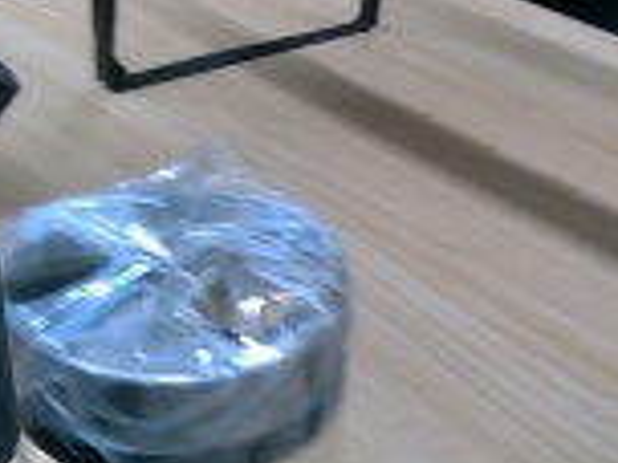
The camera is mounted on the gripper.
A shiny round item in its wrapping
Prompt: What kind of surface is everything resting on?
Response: A light wood-grain surface

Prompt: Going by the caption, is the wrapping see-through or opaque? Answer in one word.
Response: See-through

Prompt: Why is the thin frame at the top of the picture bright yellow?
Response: It isn't yellow; it's black.

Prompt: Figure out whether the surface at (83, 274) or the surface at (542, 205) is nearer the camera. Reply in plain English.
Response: I'd say the surface at (83, 274).

